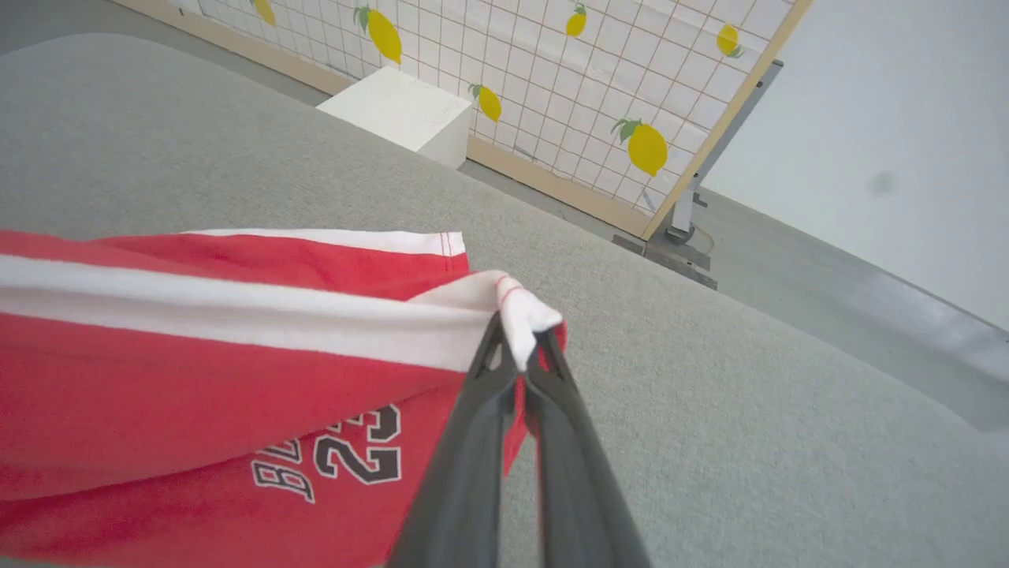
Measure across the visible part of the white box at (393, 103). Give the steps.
Real size ≈ 25.4 cm
Edges: (350, 85), (467, 136)
Size in the image = √((467 - 350)² + (136 - 85)²) = 128 px
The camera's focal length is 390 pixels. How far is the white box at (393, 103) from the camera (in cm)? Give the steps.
Distance = focal length × real size / size in the image = 390 × 25.4 / 128 = 77.4 cm
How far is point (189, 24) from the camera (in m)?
0.994
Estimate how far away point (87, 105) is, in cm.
31.8
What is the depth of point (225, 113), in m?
0.344
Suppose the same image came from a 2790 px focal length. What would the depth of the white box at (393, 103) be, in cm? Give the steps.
Distance = focal length × real size / size in the image = 2790 × 25.4 / 128 = 553.6 cm
